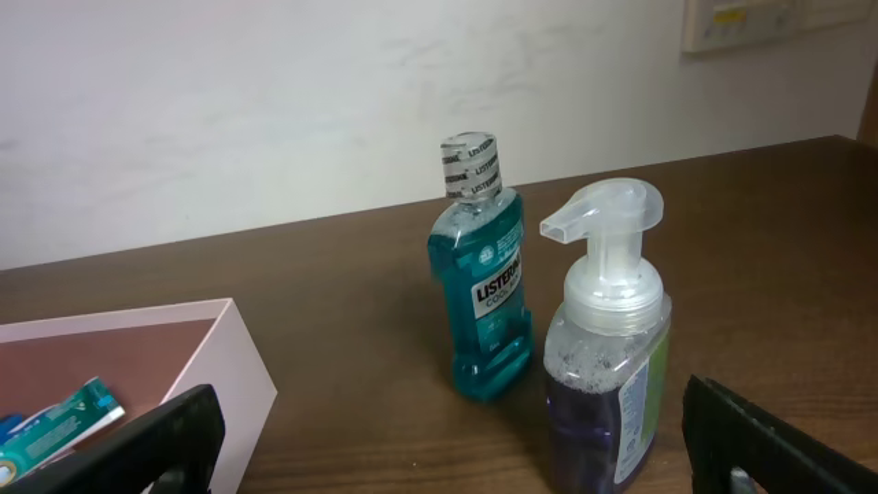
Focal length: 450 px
Question: Is my end effector aligned on the teal mouthwash bottle at x=480, y=276 inside 2.5 cm?
Answer: No.

Question: Is my end effector aligned on the purple pump bottle at x=604, y=371 inside 4 cm?
Answer: No.

Question: Give the depth of the purple pump bottle at x=604, y=371 relative to the camera. Give it in cm. Just the number.
Answer: 18.8

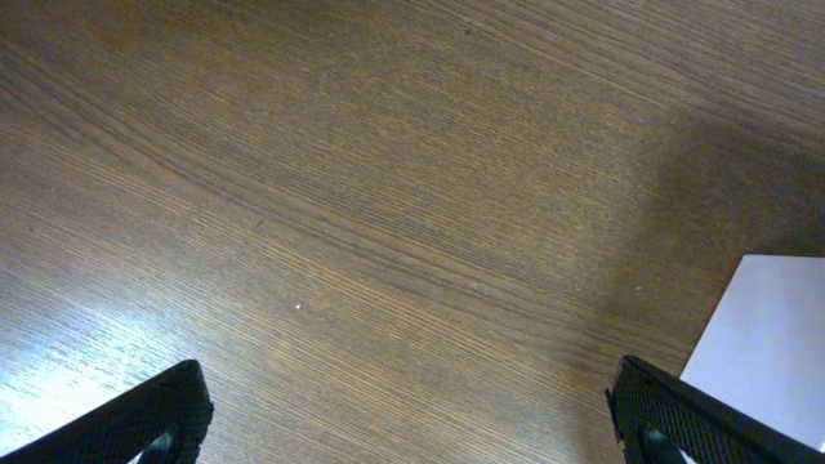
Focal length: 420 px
Question: Give the depth of the container at x=767, y=340 relative to the camera. Give it in cm. Just the number.
Answer: 20.6

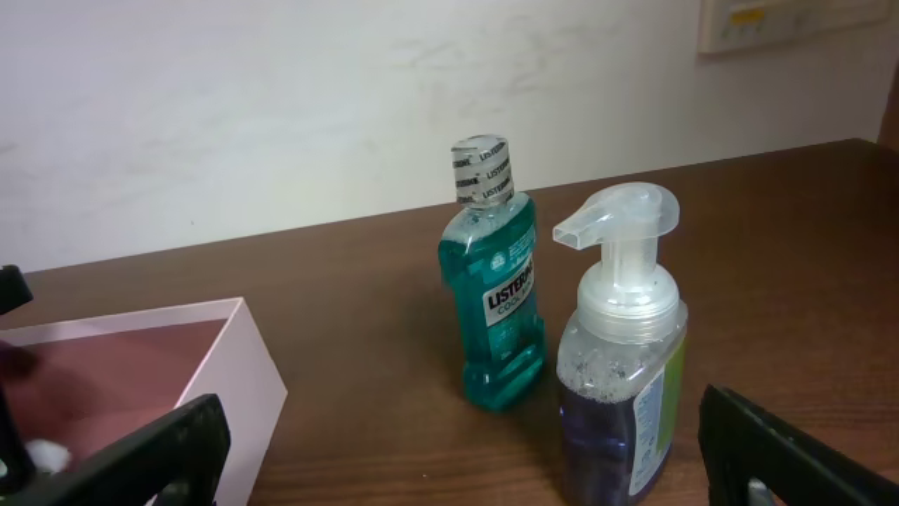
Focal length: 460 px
Question: Give the depth of the teal bottle at x=495, y=281 relative to the camera. Give it in cm. Just the number.
Answer: 26.2

